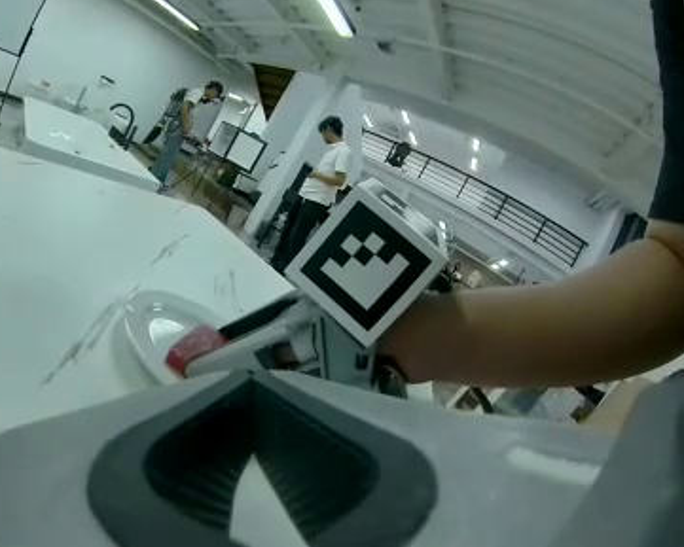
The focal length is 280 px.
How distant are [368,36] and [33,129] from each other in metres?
3.302

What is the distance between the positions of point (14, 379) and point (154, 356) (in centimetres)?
10.8

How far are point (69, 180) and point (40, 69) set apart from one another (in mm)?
5354

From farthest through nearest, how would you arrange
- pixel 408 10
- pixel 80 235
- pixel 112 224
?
pixel 408 10
pixel 112 224
pixel 80 235

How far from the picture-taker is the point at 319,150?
12.991 ft

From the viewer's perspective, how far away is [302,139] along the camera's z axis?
368.2 centimetres

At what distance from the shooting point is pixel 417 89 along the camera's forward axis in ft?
10.111

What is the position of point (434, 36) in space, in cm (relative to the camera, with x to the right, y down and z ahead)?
(95.6, -196.8, 206.3)

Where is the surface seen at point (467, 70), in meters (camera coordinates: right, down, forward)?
(1.473, -2.043, 2.658)

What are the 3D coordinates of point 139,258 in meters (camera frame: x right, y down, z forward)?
(-0.260, -0.013, 0.310)

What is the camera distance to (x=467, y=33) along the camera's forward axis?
208.3cm

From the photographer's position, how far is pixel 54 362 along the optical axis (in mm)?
130

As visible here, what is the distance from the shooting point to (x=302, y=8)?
8.602 ft

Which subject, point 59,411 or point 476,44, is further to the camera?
point 476,44

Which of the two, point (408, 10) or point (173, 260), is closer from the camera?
point (173, 260)

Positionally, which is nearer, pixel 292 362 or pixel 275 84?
pixel 292 362

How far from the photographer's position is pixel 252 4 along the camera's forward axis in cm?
277.0

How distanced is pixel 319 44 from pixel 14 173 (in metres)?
4.368

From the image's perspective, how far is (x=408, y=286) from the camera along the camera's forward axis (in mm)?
163

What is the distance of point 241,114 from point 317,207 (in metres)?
2.991

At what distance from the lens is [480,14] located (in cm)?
178.6

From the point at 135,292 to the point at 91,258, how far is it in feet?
0.228

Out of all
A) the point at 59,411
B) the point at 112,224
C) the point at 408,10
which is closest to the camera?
the point at 59,411
